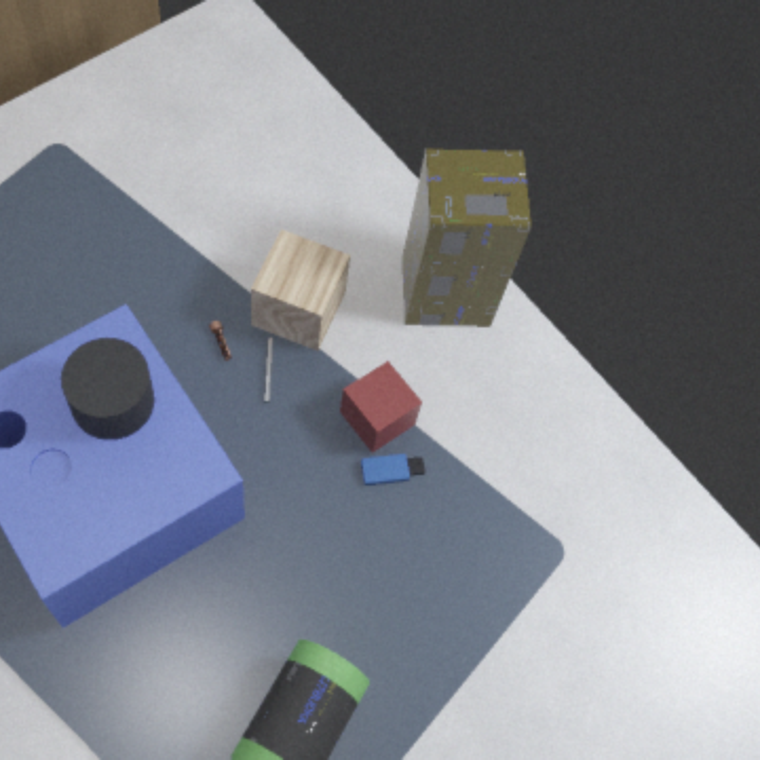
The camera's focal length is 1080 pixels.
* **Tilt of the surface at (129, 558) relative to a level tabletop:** 89°
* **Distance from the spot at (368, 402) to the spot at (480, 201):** 15 cm
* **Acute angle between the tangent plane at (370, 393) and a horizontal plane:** 0°
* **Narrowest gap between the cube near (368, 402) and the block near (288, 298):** 5 cm
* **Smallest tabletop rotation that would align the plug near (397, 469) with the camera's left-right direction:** 9°
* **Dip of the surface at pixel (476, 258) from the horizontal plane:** 90°
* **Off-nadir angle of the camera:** 26°
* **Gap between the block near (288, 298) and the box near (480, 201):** 4 cm
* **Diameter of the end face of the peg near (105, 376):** 5 cm
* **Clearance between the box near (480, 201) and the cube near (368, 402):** 5 cm
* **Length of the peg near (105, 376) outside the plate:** 4 cm
